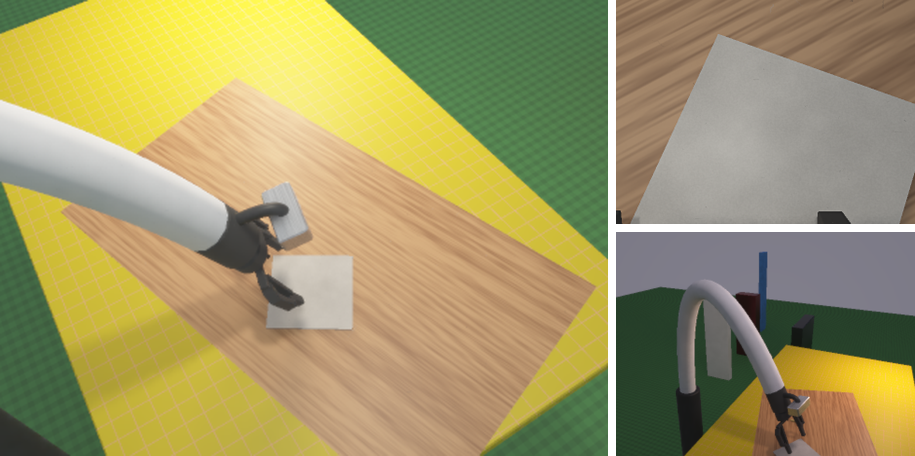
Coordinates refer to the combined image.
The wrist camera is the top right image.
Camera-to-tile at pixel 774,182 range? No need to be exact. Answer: about 14 centimetres
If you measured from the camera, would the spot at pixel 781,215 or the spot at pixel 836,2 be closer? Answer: the spot at pixel 781,215
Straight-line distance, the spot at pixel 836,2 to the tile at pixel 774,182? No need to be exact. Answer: about 9 centimetres
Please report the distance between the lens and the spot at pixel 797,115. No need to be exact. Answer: about 15 centimetres
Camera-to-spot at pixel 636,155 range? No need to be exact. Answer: about 14 centimetres
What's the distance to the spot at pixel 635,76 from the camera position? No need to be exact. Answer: about 15 centimetres
